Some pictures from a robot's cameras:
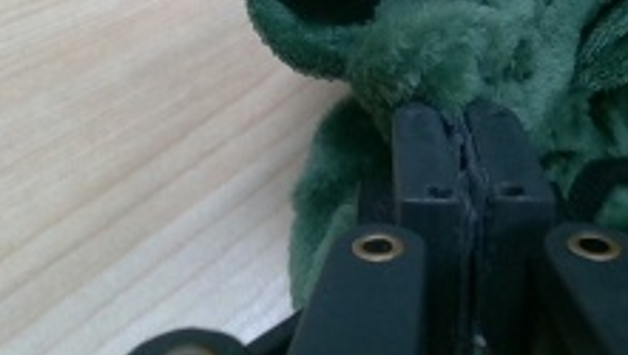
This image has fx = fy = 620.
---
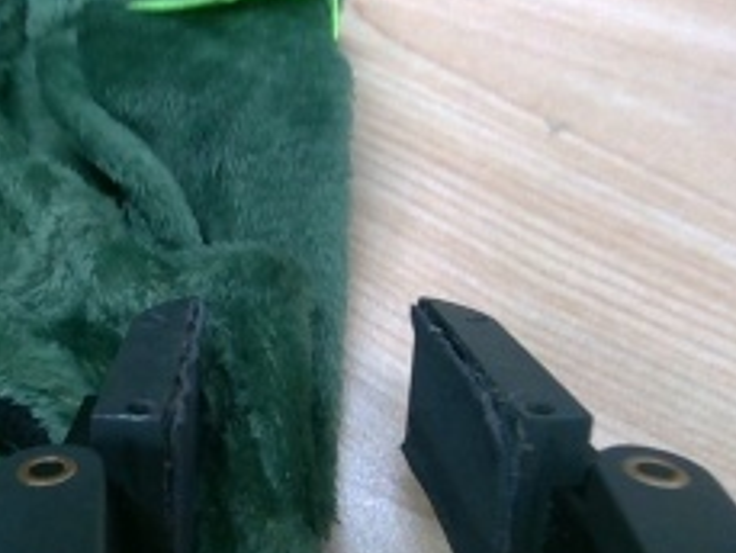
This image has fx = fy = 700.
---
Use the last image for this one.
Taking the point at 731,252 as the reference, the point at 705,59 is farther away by 2.2 cm.
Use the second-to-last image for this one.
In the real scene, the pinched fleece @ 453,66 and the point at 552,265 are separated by 4.2 cm, point to point.
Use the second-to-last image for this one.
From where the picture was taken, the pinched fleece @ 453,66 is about 9.8 cm away.
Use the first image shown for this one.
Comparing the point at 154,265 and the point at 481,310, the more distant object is the point at 154,265.
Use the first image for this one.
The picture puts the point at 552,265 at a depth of 6.7 cm.
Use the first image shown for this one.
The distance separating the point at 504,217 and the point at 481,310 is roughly 1.3 cm.
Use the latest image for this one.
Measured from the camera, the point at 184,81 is 13.1 cm away.
